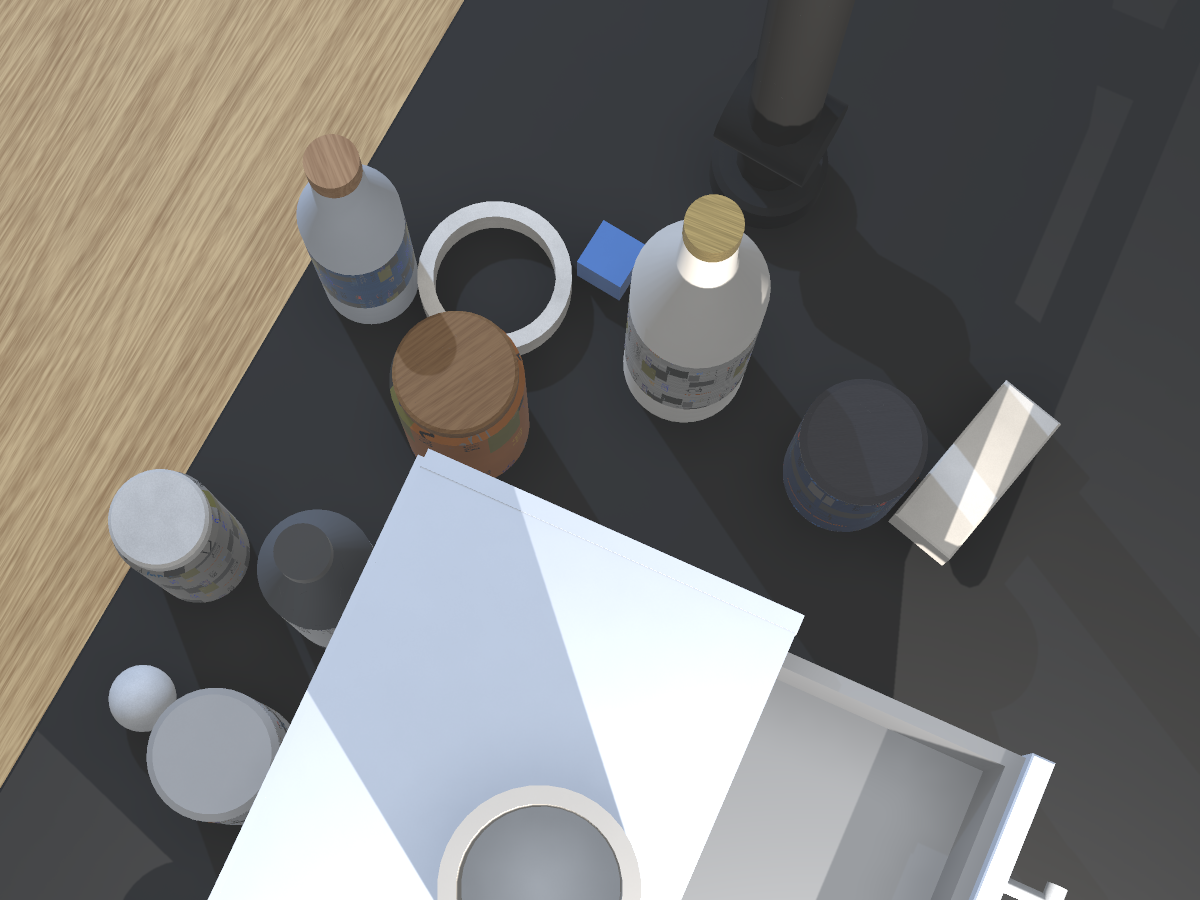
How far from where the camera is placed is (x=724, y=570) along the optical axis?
133.2cm

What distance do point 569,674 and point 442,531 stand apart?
9.4cm

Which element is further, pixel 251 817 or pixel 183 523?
pixel 183 523

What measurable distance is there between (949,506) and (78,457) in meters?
1.111

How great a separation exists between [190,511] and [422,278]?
236mm

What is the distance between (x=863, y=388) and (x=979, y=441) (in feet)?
0.374

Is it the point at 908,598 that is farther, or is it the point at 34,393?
the point at 34,393

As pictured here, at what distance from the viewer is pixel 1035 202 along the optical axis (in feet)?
4.523

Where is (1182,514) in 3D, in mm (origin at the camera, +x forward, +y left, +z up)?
(1342, -362, -40)

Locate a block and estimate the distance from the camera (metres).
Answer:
(974, 473), 1.313 metres

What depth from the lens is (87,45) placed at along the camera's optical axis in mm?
2228

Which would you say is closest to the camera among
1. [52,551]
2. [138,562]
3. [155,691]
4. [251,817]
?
[251,817]

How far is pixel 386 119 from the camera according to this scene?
221.7 cm

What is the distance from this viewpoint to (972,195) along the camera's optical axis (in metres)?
1.379

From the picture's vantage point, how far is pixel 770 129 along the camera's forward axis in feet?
4.041

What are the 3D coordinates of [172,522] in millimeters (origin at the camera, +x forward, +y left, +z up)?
(1187, 235, -40)

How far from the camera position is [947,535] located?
130.6 centimetres

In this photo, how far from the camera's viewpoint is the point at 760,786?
1123 millimetres
